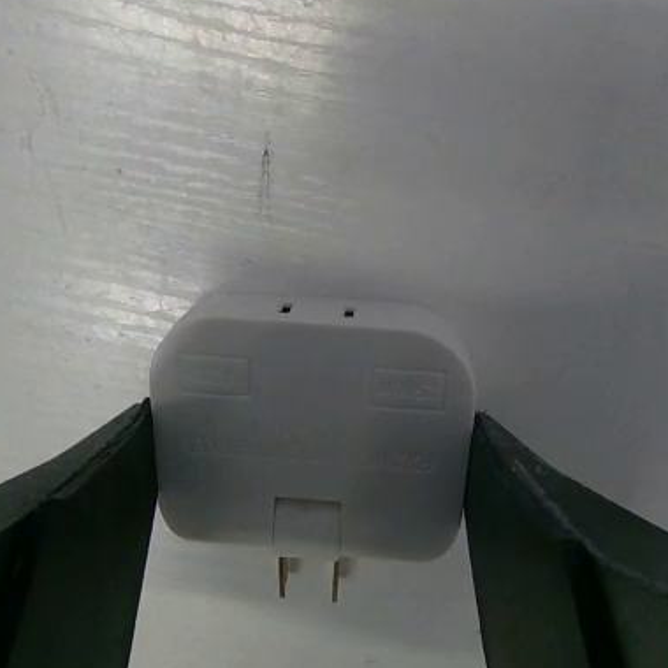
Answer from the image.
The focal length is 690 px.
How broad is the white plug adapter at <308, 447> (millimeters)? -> 63mm.
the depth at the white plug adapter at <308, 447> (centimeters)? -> 14cm.
